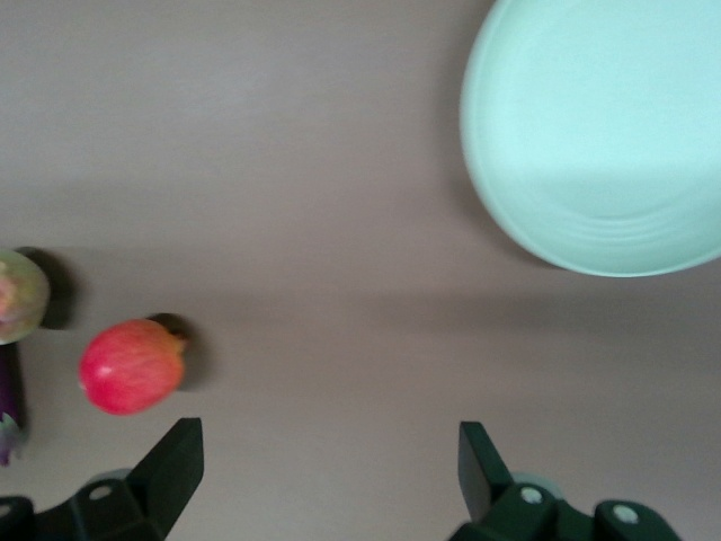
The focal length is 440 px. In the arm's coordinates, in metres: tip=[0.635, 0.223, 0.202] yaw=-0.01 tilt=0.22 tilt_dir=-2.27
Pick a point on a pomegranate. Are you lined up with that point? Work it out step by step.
Pomegranate: at (132, 366)
Where the gripper would land: (382, 277)
Offset right in the picture ≈ -0.189 m
Offset up in the picture ≈ -0.061 m
Picture right, in the arm's axes = (cos(yaw), sin(yaw)) = (cos(-0.01), sin(-0.01)) = (1.000, -0.010)
Picture up, in the arm's axes = (-sin(yaw), cos(yaw)) = (0.010, 1.000)
Move = offset right × picture right + offset up × picture up = -0.189 × (1.000, -0.010) + (-0.061) × (0.010, 1.000) = (-0.190, -0.059) m
Target = tip + move = (0.635, 0.223) + (-0.190, -0.059) = (0.445, 0.164) m
Distance to move = √((-0.190)² + (-0.059)²) = 0.199 m
Lined up (within 0.02 m)? 0.199 ≥ 0.02, so no
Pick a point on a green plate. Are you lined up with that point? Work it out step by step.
Green plate: at (596, 135)
Where the gripper would land: (382, 277)
Offset right in the picture ≈ 0.148 m
Offset up in the picture ≈ 0.108 m
Picture right, in the arm's axes = (cos(yaw), sin(yaw)) = (cos(-0.01), sin(-0.01)) = (1.000, -0.010)
Picture up, in the arm's axes = (-sin(yaw), cos(yaw)) = (0.010, 1.000)
Move = offset right × picture right + offset up × picture up = 0.148 × (1.000, -0.010) + 0.108 × (0.010, 1.000) = (0.149, 0.107) m
Target = tip + move = (0.635, 0.223) + (0.149, 0.107) = (0.784, 0.330) m
Distance to move = √(0.149² + 0.107²) = 0.183 m
Lined up (within 0.02 m)? 0.183 ≥ 0.02, so no
